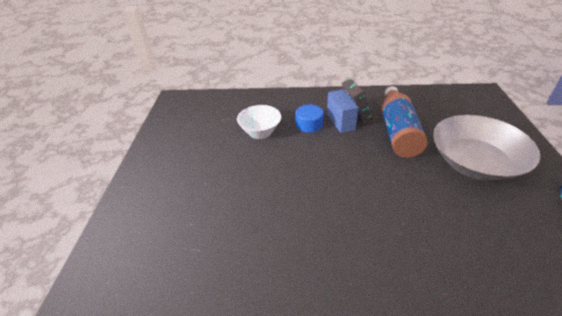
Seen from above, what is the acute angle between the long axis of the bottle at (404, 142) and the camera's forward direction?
5 deg
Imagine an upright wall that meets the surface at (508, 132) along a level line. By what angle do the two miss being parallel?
33 deg
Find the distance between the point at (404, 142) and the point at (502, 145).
8.3 inches
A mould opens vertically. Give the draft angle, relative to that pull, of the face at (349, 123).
0 deg
